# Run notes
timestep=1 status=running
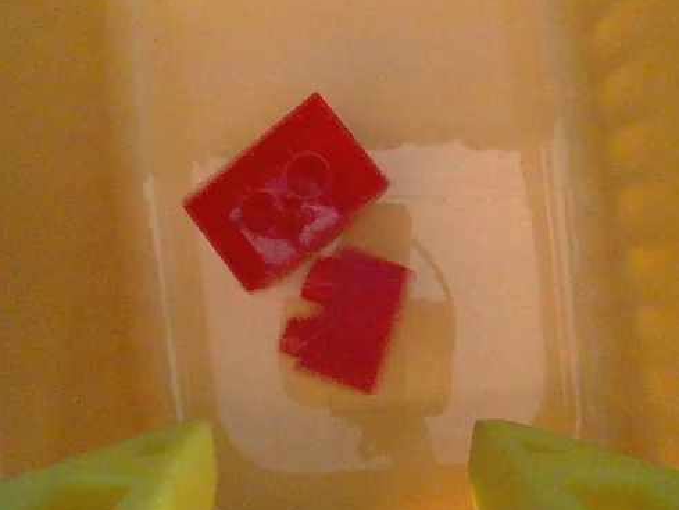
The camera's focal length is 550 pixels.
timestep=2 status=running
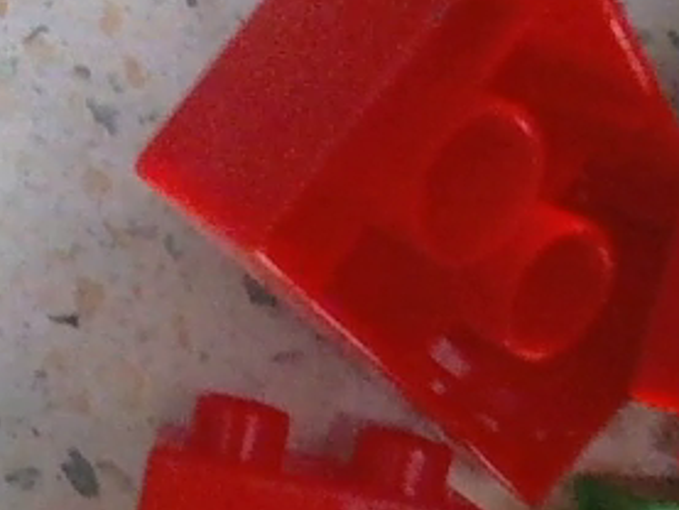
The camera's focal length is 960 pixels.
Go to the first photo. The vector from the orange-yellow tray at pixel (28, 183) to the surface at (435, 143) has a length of 112 millimeters.
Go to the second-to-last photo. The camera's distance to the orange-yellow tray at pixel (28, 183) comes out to 127 millimeters.
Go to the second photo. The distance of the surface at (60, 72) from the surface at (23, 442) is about 38 millimeters.
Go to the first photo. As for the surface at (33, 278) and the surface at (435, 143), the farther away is the surface at (435, 143).
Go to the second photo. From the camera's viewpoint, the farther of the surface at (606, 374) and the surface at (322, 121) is the surface at (606, 374).
